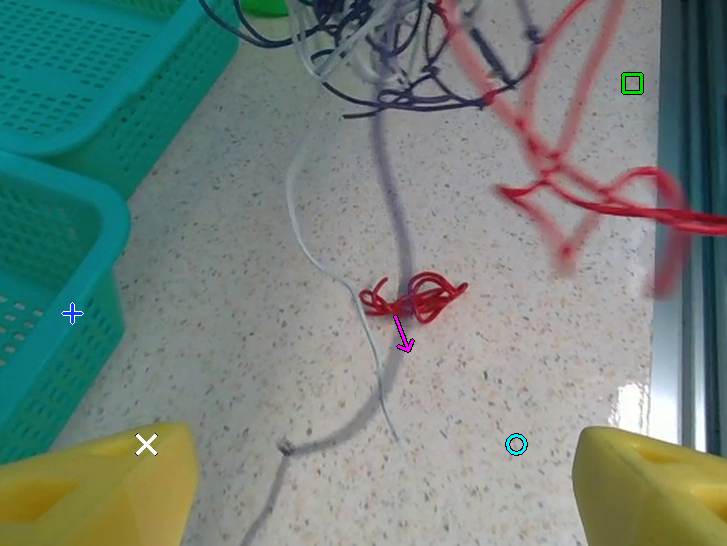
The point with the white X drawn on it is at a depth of 8.2 cm.
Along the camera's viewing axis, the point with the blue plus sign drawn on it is 23.7 cm out.
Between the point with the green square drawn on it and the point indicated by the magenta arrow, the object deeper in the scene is the point with the green square drawn on it.
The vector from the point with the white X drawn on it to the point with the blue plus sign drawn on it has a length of 18.2 cm.
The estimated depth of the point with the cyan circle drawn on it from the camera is 30.3 cm.
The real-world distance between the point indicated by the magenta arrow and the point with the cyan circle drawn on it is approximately 8.3 cm.
